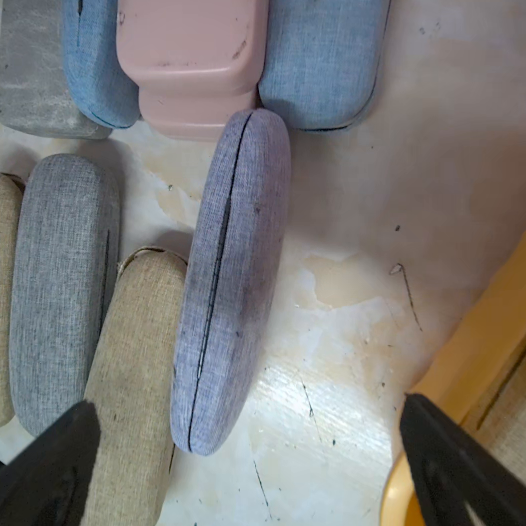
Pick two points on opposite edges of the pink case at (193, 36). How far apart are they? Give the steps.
Actual size ~ 7.1 cm
Endpoints: (117, 33), (265, 40)
Size in pixels = sqrt((265 - 117)**2 + (40 - 33)**2) = 148 px
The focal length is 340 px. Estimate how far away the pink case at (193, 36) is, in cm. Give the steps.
Depth = focal length * actual size / size in pixels = 340 * 7.1 / 148 = 16.3 cm
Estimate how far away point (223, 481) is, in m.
0.209
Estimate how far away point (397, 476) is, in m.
0.118
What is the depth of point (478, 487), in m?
0.064
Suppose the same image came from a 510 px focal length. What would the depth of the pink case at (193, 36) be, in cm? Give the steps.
Depth = focal length * actual size / size in pixels = 510 * 7.1 / 148 = 24.5 cm
